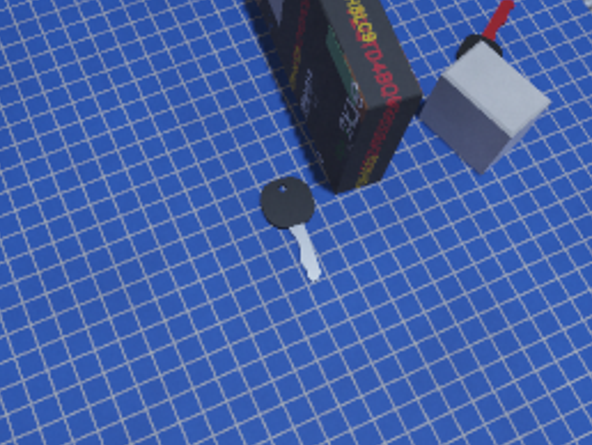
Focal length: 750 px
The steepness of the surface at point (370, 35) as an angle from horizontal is 0°.
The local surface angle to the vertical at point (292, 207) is 90°.
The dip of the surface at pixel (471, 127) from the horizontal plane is 90°.
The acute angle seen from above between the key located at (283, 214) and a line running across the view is 72°.
